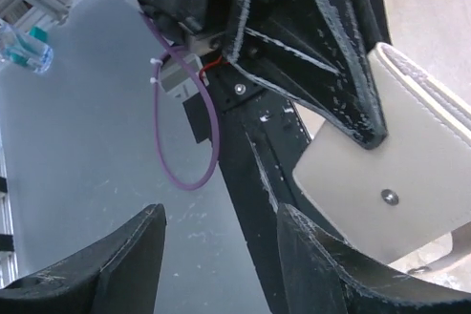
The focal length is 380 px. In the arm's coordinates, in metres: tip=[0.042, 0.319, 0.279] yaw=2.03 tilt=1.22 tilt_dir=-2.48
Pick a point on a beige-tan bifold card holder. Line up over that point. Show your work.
Beige-tan bifold card holder: at (445, 166)
Spot straight below the gripper: (349, 251)
Gap right in the image ≈ 0.082 m
Gap up in the image ≈ 0.016 m
Image right, in the arm's axes = (cos(yaw), sin(yaw)) = (cos(2.03), sin(2.03)) = (-0.443, 0.896)
Image up, in the arm's axes = (-sin(yaw), cos(yaw)) = (-0.896, -0.443)
Move = gap right × image right + gap up × image up = 0.082 × (-0.443, 0.896) + 0.016 × (-0.896, -0.443) = (-0.051, 0.066) m
Goal = tip + move = (0.042, 0.319) + (-0.051, 0.066) = (-0.009, 0.385) m
Distance to move = √((-0.051)² + 0.066²) = 0.083 m
Lined up to begin with (within 0.02 m)? 0.083 ≥ 0.02, so no
